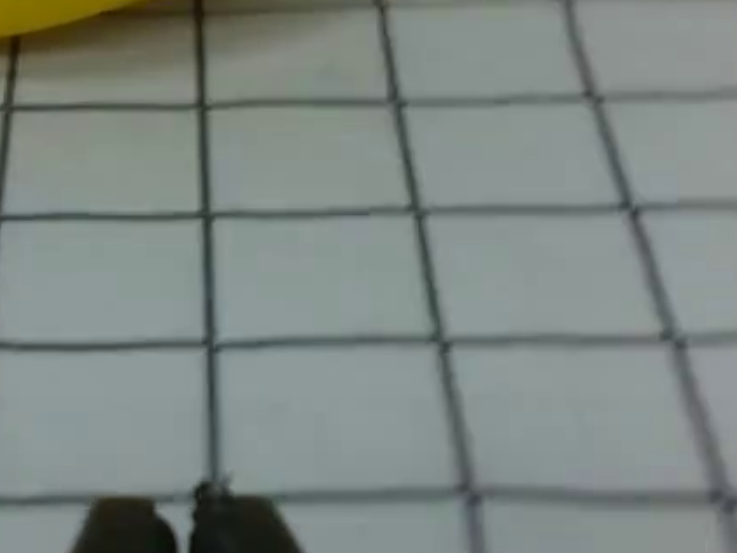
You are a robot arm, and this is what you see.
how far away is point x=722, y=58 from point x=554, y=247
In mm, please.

about 90 mm

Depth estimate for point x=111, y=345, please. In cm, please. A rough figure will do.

about 32 cm

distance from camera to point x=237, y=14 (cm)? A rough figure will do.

about 41 cm

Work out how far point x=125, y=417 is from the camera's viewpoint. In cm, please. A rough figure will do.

about 31 cm

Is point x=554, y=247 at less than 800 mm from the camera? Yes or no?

yes

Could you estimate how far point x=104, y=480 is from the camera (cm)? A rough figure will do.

about 30 cm

